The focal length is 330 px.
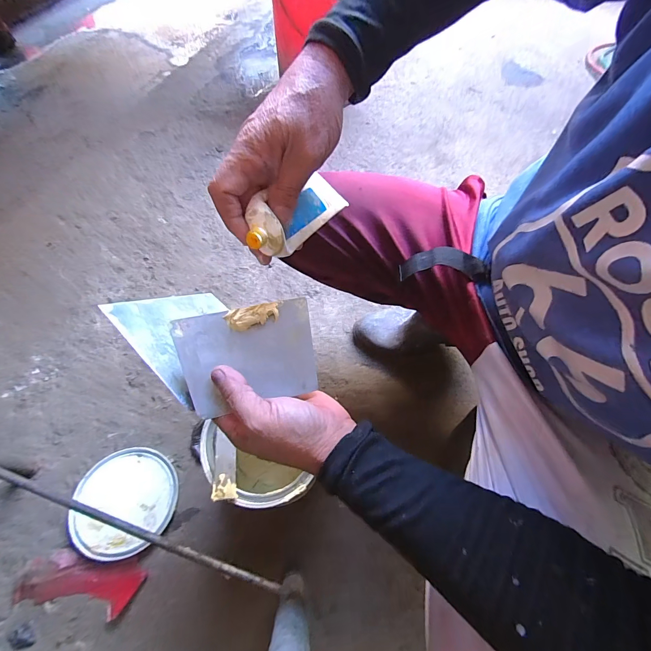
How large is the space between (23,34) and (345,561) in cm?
240.2

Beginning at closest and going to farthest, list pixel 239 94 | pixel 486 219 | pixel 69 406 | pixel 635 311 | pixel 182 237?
pixel 635 311
pixel 486 219
pixel 69 406
pixel 182 237
pixel 239 94

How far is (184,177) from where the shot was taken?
917 mm

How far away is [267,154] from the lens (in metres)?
0.232

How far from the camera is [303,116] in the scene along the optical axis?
0.747 ft

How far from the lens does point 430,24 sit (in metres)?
0.260

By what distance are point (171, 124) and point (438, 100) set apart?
2.840 ft

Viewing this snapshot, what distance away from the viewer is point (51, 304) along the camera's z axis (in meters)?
0.689

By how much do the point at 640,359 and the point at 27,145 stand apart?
1577 mm

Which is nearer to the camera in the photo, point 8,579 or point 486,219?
point 486,219

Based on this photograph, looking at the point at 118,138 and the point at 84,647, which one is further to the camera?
the point at 118,138

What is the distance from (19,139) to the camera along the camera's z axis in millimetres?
1086

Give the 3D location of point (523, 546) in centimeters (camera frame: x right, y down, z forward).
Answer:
(12.4, 13.9, 20.5)

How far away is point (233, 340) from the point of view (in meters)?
0.286

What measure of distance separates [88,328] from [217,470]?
46.9 centimetres

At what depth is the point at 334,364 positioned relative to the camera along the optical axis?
2.157 feet

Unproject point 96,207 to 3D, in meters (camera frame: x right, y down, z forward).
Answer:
(-0.580, -0.299, 0.829)

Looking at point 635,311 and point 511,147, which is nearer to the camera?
point 635,311

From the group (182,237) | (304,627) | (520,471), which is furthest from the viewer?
(182,237)

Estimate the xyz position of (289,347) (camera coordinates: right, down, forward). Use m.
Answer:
(-0.032, 0.020, 0.298)

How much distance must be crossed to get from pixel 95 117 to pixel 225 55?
54.9 cm

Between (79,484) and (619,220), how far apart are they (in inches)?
27.98

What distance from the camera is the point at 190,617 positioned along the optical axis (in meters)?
0.469
